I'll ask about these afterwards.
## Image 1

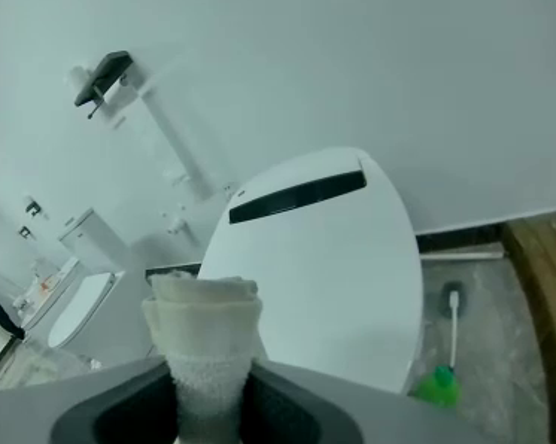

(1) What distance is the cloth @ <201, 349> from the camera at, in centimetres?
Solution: About 7.4 cm from the camera.
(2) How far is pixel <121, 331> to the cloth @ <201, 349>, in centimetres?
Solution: About 108.1 cm, straight-line.
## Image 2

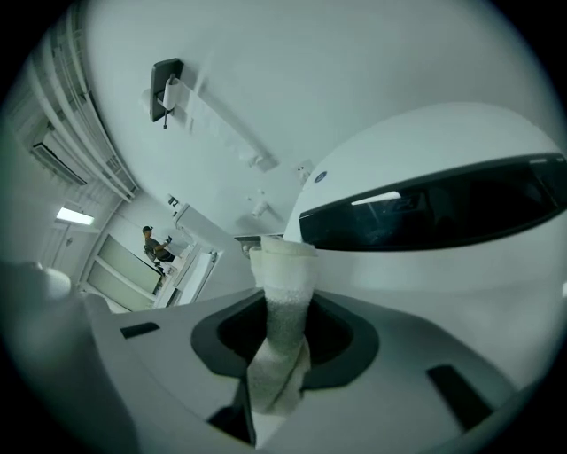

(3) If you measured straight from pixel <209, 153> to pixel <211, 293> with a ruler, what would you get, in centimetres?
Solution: Straight line: 75.6 cm.
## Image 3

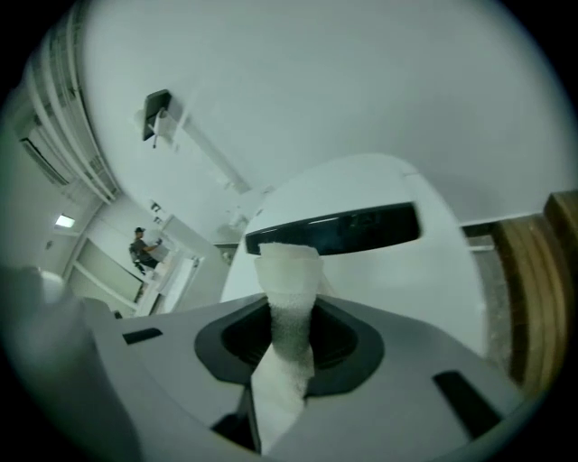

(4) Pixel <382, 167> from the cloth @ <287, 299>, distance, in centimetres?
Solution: approx 22.8 cm
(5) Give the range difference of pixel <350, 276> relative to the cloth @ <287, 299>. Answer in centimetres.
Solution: Estimated 5.4 cm.
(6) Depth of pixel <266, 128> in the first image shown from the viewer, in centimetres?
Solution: Somewhere near 69.8 cm.
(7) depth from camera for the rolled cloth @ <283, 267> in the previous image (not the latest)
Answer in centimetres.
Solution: Approximately 8.5 cm.
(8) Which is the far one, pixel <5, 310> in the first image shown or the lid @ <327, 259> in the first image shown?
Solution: My answer is pixel <5, 310> in the first image shown.
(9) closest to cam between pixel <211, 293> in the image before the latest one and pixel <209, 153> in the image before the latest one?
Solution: pixel <209, 153> in the image before the latest one
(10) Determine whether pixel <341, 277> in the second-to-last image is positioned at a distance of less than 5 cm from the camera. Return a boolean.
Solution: False
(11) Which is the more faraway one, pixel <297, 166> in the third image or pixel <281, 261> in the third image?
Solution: Pixel <297, 166> in the third image, I'd say.
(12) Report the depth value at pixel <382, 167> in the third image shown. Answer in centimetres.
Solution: Estimated at 18.2 cm.
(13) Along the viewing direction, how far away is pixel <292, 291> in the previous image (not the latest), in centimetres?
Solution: Roughly 8.4 cm from the viewpoint.
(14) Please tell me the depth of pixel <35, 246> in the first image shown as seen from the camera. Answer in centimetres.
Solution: 214.6 cm or so.
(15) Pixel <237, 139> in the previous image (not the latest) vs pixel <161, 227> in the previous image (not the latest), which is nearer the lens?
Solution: Pixel <237, 139> in the previous image (not the latest), by the look of it.
